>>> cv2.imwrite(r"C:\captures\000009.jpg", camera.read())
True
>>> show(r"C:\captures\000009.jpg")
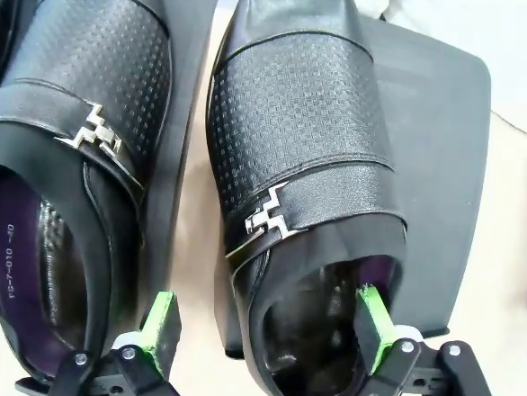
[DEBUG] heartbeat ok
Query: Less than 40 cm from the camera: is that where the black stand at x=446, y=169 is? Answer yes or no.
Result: Yes.
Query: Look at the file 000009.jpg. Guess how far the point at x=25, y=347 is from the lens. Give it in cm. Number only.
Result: 11.2
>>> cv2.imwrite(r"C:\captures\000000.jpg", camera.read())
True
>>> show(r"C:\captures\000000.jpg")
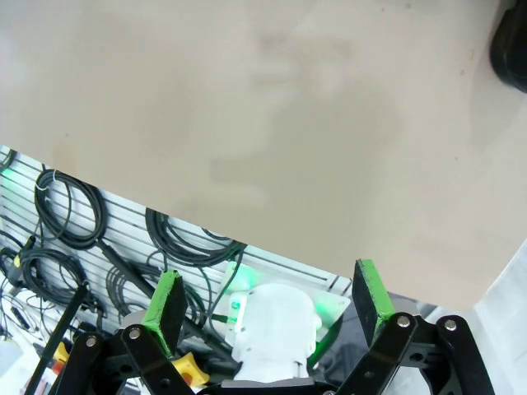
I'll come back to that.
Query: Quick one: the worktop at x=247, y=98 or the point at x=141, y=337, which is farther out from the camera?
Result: worktop at x=247, y=98
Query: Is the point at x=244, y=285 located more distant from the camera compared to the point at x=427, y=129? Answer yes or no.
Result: Yes.
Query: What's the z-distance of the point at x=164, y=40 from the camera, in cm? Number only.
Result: 23.9
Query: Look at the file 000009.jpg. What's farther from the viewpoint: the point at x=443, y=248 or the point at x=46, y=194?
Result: point at x=443, y=248
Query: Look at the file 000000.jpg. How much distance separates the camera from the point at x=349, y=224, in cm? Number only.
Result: 30.8
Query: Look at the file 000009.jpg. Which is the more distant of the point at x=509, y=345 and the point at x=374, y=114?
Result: point at x=509, y=345
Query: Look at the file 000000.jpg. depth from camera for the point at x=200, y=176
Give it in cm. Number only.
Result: 29.9
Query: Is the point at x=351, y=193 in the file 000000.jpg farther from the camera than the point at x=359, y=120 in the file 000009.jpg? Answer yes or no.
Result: Yes.
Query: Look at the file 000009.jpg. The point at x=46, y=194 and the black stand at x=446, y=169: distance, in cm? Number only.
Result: 25.7
